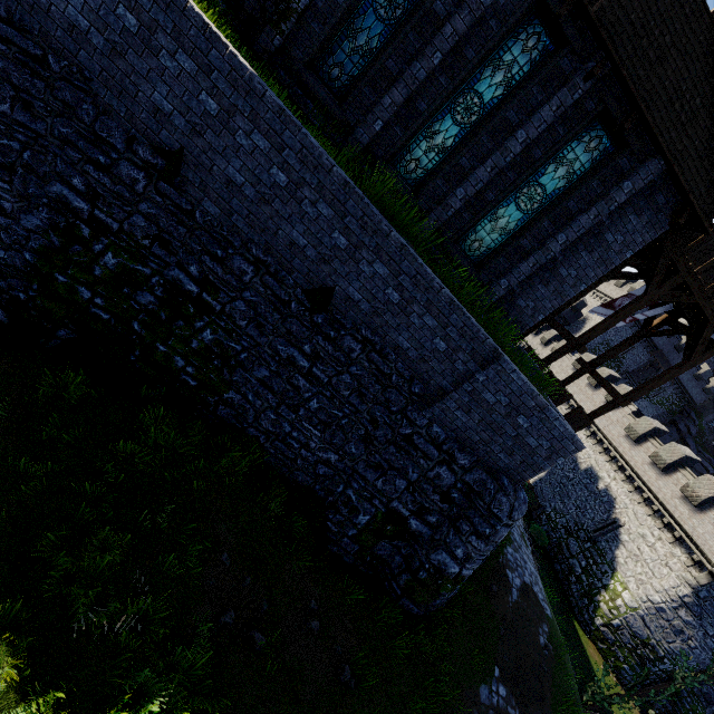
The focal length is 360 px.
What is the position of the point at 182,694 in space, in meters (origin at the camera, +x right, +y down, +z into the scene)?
(-2.65, 5.13, 5.42)

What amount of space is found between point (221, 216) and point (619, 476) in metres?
32.5

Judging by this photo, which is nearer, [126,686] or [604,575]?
[126,686]

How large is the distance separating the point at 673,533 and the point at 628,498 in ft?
11.6

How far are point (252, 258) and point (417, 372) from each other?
421cm

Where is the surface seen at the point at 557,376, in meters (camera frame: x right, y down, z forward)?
(21.18, 2.06, 37.75)

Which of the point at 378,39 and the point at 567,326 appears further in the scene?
the point at 567,326

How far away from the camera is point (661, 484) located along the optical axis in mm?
24359

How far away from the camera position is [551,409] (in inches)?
320

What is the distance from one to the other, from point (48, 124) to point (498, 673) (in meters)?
16.6

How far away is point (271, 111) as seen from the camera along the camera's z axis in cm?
587

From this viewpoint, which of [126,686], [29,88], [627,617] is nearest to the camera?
[126,686]

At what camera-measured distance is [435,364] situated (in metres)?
7.88

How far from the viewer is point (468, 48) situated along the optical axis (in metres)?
8.72

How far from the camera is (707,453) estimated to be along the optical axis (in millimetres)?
51562

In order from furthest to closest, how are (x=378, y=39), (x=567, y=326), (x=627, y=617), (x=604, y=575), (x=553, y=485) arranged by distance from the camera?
(x=567, y=326) → (x=553, y=485) → (x=604, y=575) → (x=627, y=617) → (x=378, y=39)

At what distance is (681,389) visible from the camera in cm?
5059

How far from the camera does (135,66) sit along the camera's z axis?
570cm

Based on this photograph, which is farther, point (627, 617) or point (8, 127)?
point (627, 617)

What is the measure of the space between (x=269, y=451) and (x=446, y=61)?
34.3ft

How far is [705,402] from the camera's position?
50719 millimetres

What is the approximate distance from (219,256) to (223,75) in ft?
9.38

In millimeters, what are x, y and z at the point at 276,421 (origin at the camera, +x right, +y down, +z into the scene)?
(-1839, 1459, 8117)
